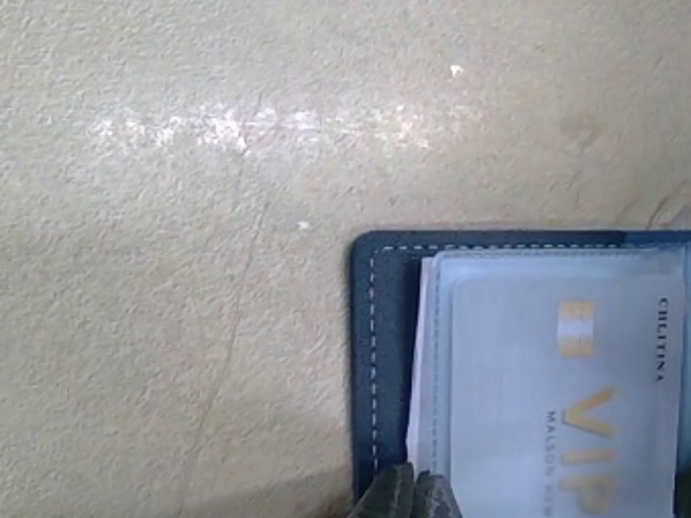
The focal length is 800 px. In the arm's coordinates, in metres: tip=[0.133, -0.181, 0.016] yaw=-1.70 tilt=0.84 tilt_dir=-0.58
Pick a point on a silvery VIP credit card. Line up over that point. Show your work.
Silvery VIP credit card: at (563, 402)
Where the gripper would land: (399, 480)
Offset right in the image ≈ 0.032 m
Offset up in the image ≈ 0.014 m
Image right, in the arm's axes = (cos(yaw), sin(yaw)) = (cos(-1.70), sin(-1.70)) = (-0.129, -0.992)
Image up, in the arm's axes = (-sin(yaw), cos(yaw)) = (0.992, -0.129)
Move = offset right × image right + offset up × image up = 0.032 × (-0.129, -0.992) + 0.014 × (0.992, -0.129) = (0.010, -0.034) m
New position = tip + move = (0.133, -0.181) + (0.010, -0.034) = (0.143, -0.215) m
Distance to move = √(0.010² + (-0.034)²) = 0.035 m
Already lined up (within 0.02 m)? 0.035 ≥ 0.02, so no
